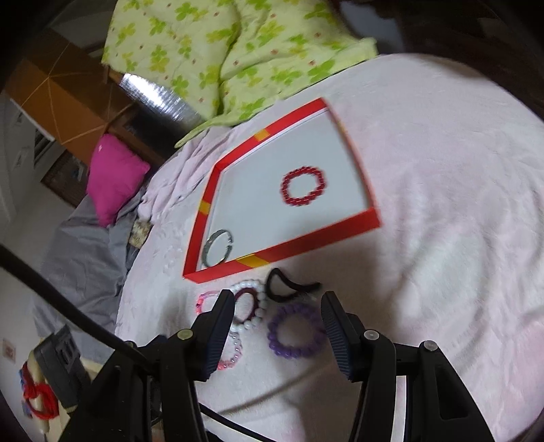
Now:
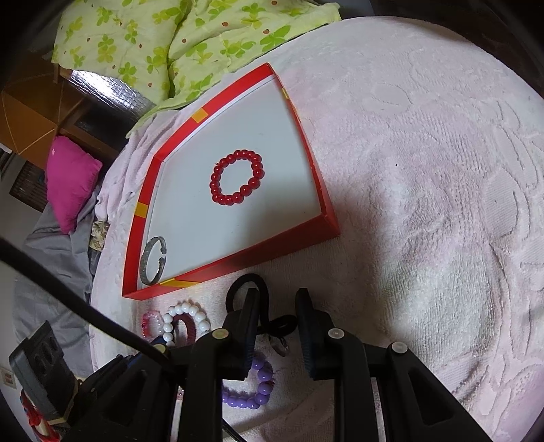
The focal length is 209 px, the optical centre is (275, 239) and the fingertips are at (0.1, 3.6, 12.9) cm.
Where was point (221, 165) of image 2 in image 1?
[289, 176]
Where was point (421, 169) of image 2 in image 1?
[435, 185]
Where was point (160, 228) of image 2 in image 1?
[226, 223]
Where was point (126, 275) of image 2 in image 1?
[187, 259]
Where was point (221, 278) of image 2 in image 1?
[288, 259]
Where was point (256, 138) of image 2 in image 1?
[316, 158]
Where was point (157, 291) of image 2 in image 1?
[220, 273]
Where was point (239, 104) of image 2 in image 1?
[298, 130]
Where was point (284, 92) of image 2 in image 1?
[340, 125]
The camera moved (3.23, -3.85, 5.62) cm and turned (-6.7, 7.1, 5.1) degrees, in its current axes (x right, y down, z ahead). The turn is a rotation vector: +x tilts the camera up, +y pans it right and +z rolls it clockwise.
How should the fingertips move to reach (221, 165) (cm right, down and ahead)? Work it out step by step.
Same point in image 1: (289, 176)
Lens distortion: too large to triangulate
Estimated depth ≈ 20.2 cm
Right of the camera ≈ -5.6 cm
Down from the camera ≈ -7.7 cm
From the fingertips = (right, down, depth) - fingertips = (-5.6, -7.7, 20.2) - (0.1, 3.6, 12.9) = (-5.7, -11.3, 7.3) cm
Between the fingers? no
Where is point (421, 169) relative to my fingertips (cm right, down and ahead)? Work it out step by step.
Same point in image 1: (435, 185)
Lens distortion: too large to triangulate
Estimated depth ≈ 11.0 cm
Right of the camera ≈ 9.9 cm
Down from the camera ≈ -4.7 cm
From the fingertips = (right, down, depth) - fingertips = (9.9, -4.7, 11.0) - (0.1, 3.6, 12.9) = (9.8, -8.3, -1.9) cm
Between the fingers? no
